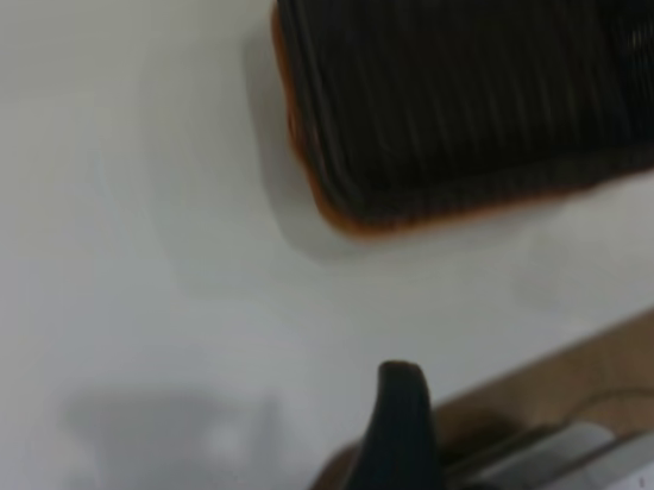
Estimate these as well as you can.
What distance separates the spot at [477, 87] from the camera?
=> 61.1 centimetres
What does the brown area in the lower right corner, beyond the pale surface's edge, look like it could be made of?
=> Possibly wood
Let me know the depth of the spot at [176, 263].
=> 56.3 centimetres
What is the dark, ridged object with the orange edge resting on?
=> A white surface
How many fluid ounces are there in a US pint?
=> There are 16 US fluid ounces in a US pint.
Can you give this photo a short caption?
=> Blurry close-up of a dark, ridged object
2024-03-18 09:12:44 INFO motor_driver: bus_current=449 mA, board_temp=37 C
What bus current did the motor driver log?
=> 449 mA
